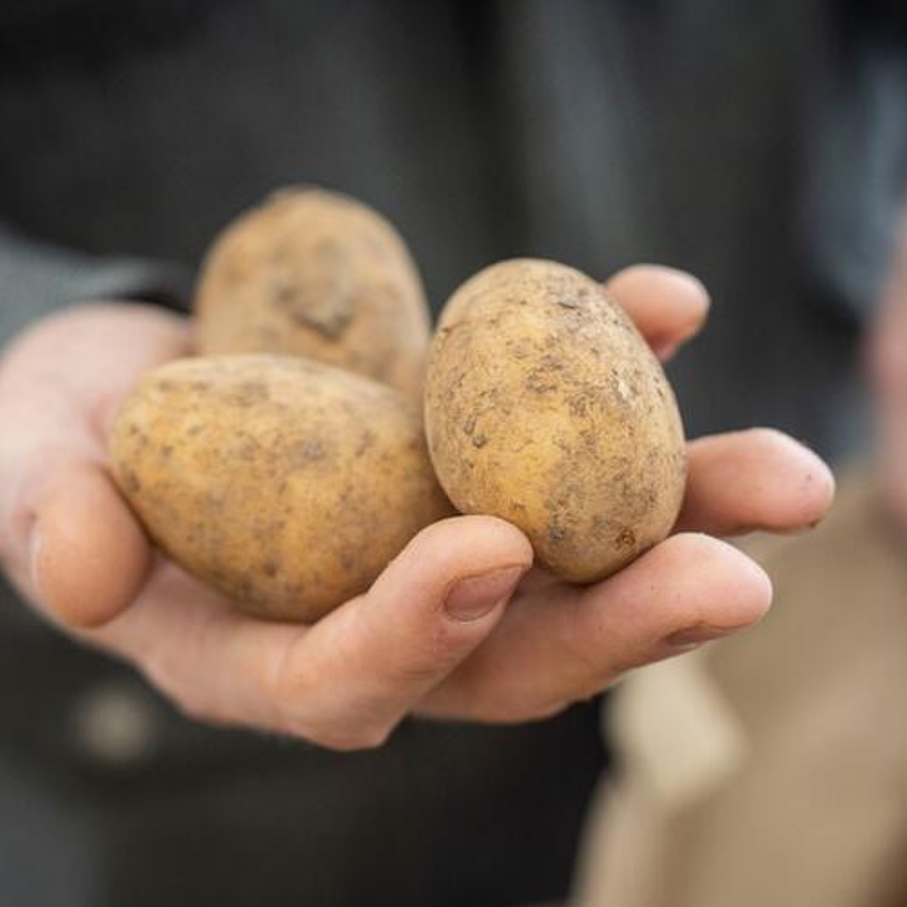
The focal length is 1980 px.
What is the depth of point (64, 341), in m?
0.407
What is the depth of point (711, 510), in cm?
34.3
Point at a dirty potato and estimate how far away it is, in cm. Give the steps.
Location: (274, 479)
Edge pixels: (115, 432), (445, 516)
Apparent size = √((445 - 115)² + (516 - 432)²) = 341 px
True size ≈ 6.1 cm
Depth = focal length × true size / apparent size = 1980 × 6.1 / 341 = 35.4 cm
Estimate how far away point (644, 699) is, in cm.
50.9
